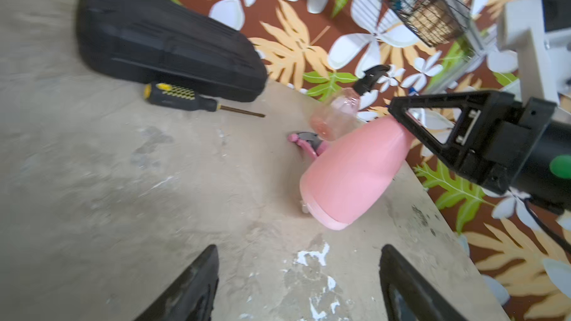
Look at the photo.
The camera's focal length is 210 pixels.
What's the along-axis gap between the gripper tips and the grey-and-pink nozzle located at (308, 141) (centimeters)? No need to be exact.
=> The grey-and-pink nozzle located at (308, 141): 31 centimeters.
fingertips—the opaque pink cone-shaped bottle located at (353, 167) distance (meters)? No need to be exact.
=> 0.14 meters, roughly.
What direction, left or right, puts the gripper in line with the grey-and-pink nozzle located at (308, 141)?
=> Right!
